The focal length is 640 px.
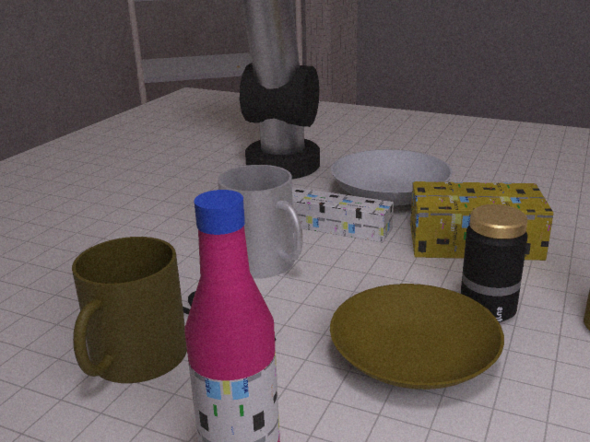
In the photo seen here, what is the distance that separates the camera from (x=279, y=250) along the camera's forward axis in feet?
2.476

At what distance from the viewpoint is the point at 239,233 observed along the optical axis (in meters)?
0.397

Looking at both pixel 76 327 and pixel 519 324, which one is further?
pixel 519 324

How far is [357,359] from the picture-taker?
0.596 meters

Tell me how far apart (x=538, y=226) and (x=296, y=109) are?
1.365 feet

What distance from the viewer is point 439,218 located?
30.26 inches

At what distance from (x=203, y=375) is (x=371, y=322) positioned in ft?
0.879

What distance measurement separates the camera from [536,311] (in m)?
0.679

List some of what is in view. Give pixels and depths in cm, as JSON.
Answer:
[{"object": "bowl", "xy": [417, 335], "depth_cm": 64.1}, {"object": "box", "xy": [454, 206], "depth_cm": 77.0}, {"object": "mug", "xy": [266, 217], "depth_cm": 72.9}]

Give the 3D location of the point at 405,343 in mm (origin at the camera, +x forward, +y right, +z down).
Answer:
(629, 109, 122)

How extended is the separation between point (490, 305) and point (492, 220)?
0.090 m

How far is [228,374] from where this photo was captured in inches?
16.40

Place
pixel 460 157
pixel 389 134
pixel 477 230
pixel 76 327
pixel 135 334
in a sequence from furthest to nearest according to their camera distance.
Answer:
pixel 389 134
pixel 460 157
pixel 477 230
pixel 135 334
pixel 76 327

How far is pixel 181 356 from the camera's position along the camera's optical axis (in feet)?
2.038

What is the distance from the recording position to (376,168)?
3.386 ft

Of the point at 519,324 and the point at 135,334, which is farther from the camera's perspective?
the point at 519,324

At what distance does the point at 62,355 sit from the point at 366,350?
0.978 feet

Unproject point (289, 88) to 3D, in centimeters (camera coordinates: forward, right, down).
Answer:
(98.8, -0.9, -20.4)
